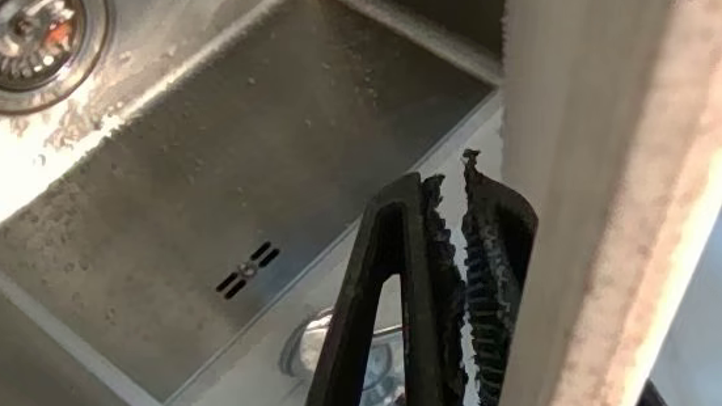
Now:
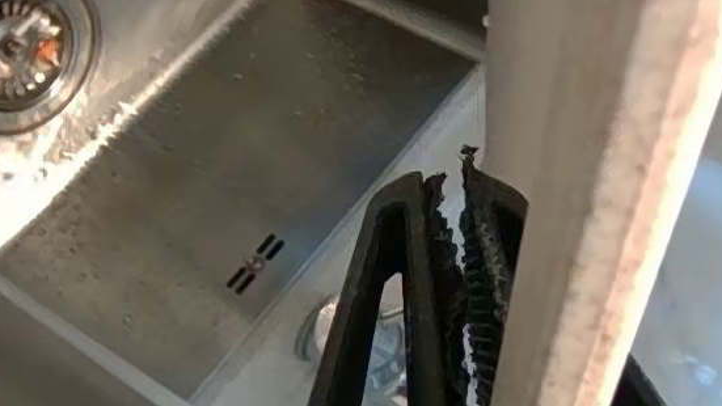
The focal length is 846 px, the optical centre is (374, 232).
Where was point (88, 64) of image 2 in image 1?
[99, 52]
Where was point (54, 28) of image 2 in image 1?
[68, 11]
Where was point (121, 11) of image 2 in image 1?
[137, 1]
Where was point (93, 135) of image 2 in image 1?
[97, 125]
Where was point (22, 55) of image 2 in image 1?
[32, 36]
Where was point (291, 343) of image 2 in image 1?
[277, 356]
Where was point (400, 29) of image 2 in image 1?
[419, 48]
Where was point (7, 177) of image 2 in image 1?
[4, 158]
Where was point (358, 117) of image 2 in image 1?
[368, 132]
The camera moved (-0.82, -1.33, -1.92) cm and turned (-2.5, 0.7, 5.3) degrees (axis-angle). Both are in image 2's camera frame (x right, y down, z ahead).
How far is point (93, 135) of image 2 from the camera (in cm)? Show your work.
In image 1: (97, 125)
Lens distortion: small
With the camera's turn undone = (97, 125) rotated by (2.5, -0.7, -5.3) degrees = (73, 114)
Shift in y = 114 - 135 = -21 px
Pixels from centre = 114 - 232 = -118 px
Depth = (focal length * move down - pixels from centre * move ahead) / shift = (846 * (-1.33) - (-118) * (-1.92)) / (-21) = (-1125.18 - 226.56) / (-21) = -1351.74 / (-21) = 64.4 cm
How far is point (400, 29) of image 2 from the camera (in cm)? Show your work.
In image 1: (419, 48)
Lens distortion: small
With the camera's turn undone = (419, 48) rotated by (2.5, -0.7, -5.3) degrees = (390, 6)
Shift in y = 6 - 29 = -23 px
Pixels from centre = 6 - 232 = -226 px
Depth = (focal length * move down - pixels from centre * move ahead) / shift = (846 * (-1.33) - (-226) * (-1.92)) / (-23) = (-1125.18 - 433.92) / (-23) = -1559.1 / (-23) = 67.8 cm
